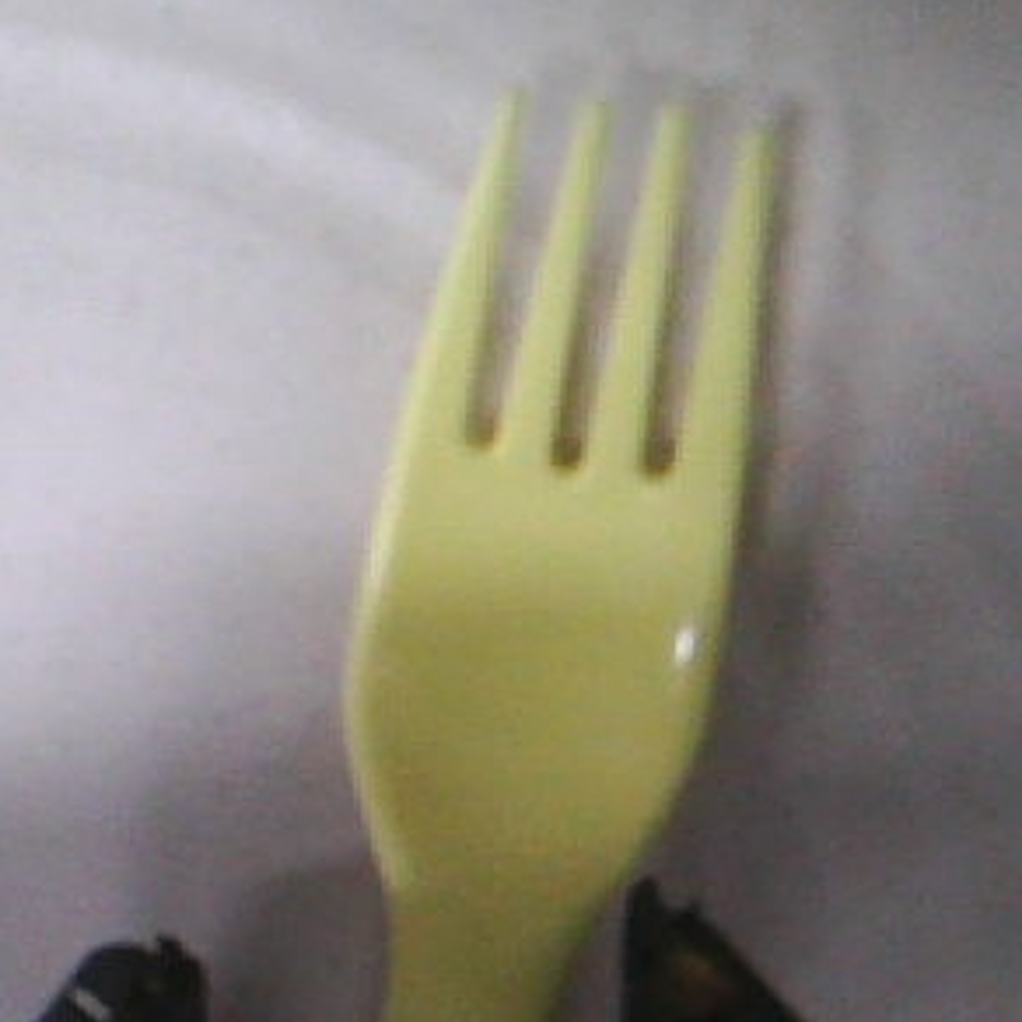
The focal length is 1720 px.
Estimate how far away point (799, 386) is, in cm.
12.2
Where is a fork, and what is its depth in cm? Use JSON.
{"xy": [547, 561], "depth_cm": 11.7}
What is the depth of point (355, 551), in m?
0.127
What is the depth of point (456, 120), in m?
0.122
